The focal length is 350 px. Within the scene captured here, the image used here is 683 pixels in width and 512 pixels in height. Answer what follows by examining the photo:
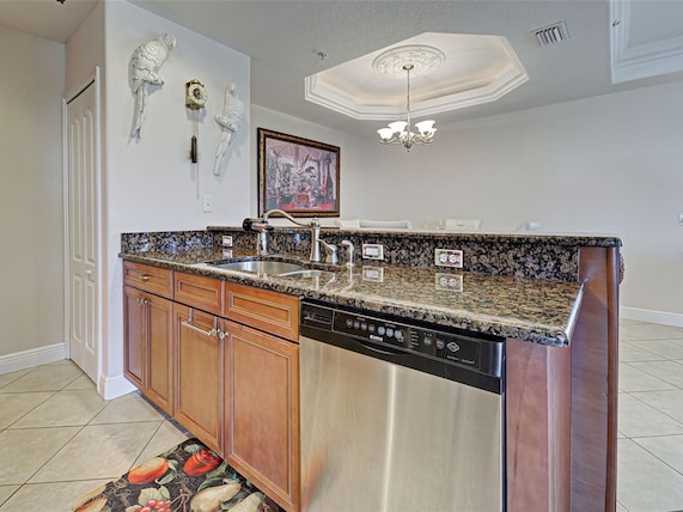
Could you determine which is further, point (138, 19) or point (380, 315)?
point (138, 19)

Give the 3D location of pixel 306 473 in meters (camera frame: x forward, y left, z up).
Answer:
(1.14, 0.11, -0.71)

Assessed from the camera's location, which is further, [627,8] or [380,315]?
[627,8]

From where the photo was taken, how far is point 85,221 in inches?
95.0

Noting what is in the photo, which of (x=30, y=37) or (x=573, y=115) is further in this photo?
(x=573, y=115)

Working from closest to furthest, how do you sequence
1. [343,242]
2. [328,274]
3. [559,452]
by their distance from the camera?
[559,452] → [328,274] → [343,242]

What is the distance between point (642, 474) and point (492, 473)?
4.59 feet

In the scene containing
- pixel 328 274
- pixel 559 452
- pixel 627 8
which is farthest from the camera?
pixel 627 8

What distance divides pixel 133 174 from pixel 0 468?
1.66 m

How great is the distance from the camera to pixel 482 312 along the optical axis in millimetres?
815

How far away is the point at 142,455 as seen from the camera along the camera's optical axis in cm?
166

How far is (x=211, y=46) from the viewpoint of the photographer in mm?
2631

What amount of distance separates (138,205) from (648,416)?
3370 millimetres

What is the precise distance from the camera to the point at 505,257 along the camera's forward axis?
1.38 m

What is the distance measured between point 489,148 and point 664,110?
5.68 ft

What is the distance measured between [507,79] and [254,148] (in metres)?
2.89

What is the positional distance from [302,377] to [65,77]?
10.3ft

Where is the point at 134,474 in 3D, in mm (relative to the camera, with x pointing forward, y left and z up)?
(1534, 916, -967)

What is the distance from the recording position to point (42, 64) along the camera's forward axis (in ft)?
8.65

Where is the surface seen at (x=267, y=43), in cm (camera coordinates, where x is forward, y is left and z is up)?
(267, 57, 163)

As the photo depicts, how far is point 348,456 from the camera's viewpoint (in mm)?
1029

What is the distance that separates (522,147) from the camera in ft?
14.8

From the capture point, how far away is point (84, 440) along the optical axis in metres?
1.77
